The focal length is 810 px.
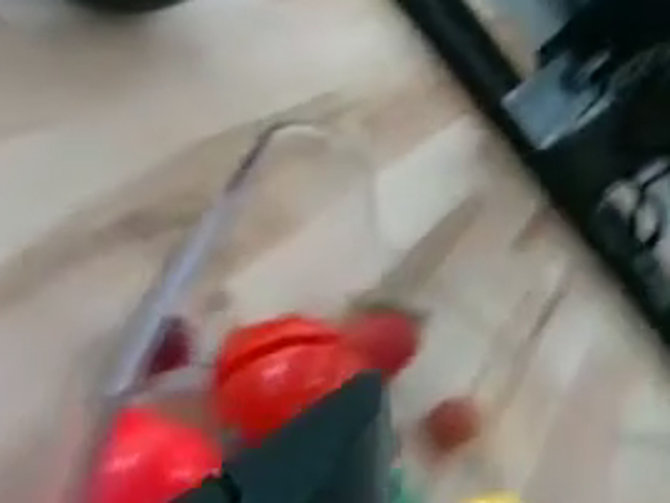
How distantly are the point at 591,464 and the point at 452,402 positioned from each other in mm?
133

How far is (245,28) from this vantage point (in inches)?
18.21

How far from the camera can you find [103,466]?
223 mm

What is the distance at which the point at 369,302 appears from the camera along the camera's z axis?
408mm

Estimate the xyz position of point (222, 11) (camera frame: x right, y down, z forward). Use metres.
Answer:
(-0.059, -0.131, 0.456)

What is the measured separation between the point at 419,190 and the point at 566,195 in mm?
167

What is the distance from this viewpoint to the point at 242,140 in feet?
1.345

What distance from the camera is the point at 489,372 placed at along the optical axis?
442 millimetres

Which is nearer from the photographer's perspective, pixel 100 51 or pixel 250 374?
pixel 250 374

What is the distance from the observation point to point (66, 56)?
364 millimetres

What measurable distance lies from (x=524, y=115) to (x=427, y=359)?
273mm

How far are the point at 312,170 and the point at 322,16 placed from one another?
0.139 meters

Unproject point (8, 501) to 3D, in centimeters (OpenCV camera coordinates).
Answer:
(-9.4, 7.4, 25.3)

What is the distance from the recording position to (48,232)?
1.022 feet

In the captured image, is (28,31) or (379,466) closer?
(379,466)

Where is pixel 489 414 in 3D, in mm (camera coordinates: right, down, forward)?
(83, 87, 422)

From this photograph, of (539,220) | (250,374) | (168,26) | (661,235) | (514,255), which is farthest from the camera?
(661,235)

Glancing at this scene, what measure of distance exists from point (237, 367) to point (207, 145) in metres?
0.145

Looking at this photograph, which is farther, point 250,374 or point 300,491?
point 250,374

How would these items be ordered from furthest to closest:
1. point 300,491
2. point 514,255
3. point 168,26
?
point 514,255 → point 168,26 → point 300,491

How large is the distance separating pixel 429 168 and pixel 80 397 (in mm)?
289

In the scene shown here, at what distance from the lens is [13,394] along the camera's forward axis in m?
0.272

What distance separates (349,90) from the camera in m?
0.500
